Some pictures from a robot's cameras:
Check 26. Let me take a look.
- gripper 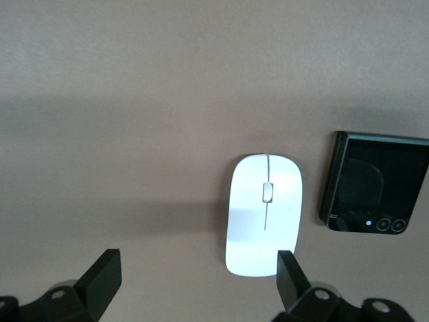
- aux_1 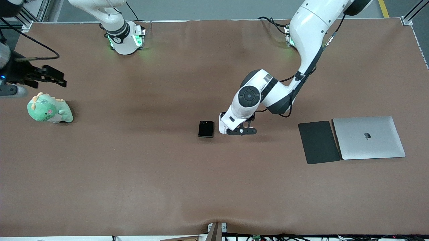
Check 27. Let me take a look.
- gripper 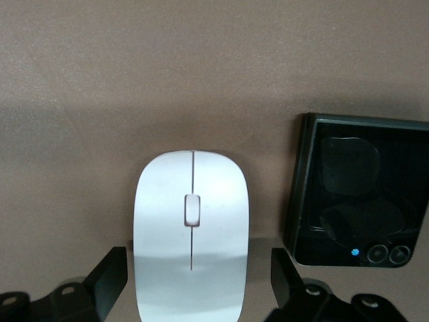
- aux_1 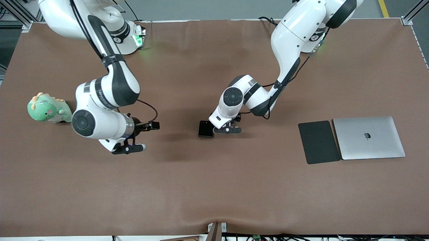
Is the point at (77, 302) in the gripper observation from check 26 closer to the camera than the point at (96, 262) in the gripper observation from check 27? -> Yes.
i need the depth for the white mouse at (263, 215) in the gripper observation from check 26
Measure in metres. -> 0.204
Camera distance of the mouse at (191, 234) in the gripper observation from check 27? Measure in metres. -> 0.127
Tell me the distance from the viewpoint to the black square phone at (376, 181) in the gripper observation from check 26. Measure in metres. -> 0.208
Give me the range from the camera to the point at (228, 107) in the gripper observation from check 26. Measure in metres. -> 0.205
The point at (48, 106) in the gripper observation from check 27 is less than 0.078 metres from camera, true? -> No.
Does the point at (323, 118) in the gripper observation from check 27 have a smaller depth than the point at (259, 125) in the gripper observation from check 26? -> Yes.
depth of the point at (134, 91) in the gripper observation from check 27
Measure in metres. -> 0.133
